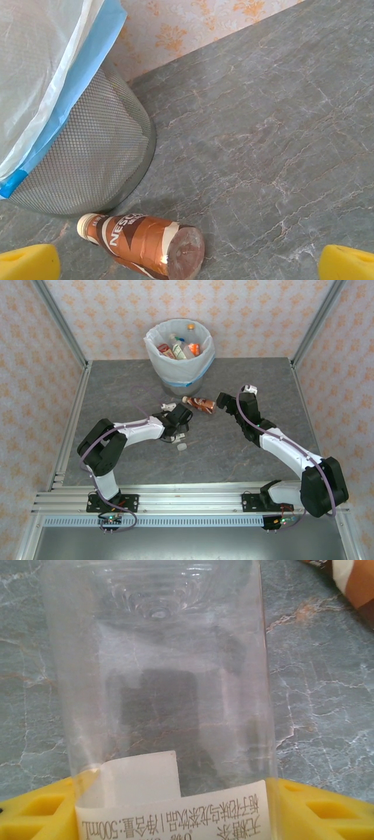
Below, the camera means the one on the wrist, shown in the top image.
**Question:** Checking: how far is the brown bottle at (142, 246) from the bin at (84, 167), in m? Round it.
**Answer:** 0.11 m.

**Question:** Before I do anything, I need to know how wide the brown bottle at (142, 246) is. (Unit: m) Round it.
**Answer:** 0.05 m.

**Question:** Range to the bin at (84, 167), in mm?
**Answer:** 286 mm.

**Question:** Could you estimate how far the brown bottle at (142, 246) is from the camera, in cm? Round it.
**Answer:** 23 cm.

